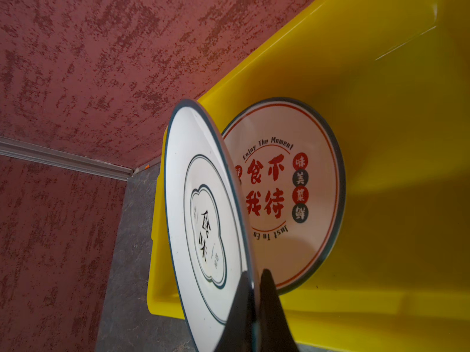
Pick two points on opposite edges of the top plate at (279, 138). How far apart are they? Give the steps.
Actual size ~ 17.2 cm
Edges: (270, 99), (314, 271)
Size in the image = sqrt((314 - 270)**2 + (271 - 99)**2) = 178 px
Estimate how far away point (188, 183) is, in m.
0.181
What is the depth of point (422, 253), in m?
0.161
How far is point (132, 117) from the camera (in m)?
0.411
